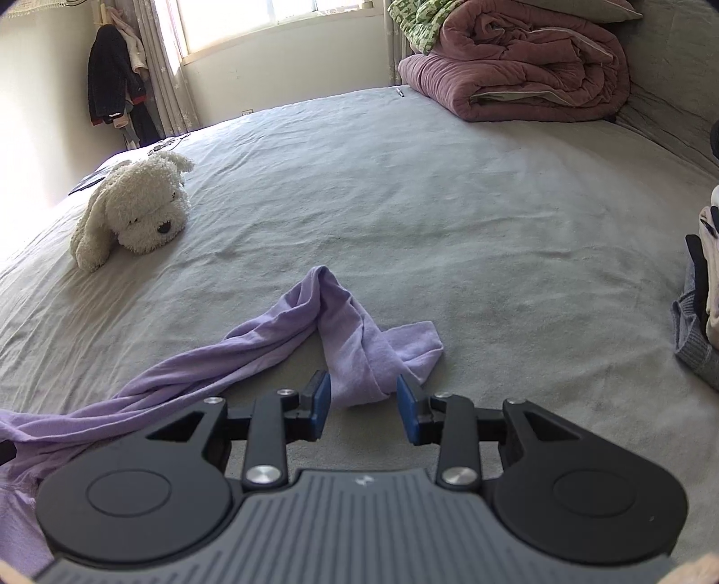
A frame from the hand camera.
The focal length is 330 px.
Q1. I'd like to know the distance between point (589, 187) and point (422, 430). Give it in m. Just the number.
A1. 0.408

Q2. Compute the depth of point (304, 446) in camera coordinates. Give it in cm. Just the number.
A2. 17.2

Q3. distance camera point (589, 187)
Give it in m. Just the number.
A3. 0.335

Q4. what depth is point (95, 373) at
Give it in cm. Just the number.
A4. 23.1

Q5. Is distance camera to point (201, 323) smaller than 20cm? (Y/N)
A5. N

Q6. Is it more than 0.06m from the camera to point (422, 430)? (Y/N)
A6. Y

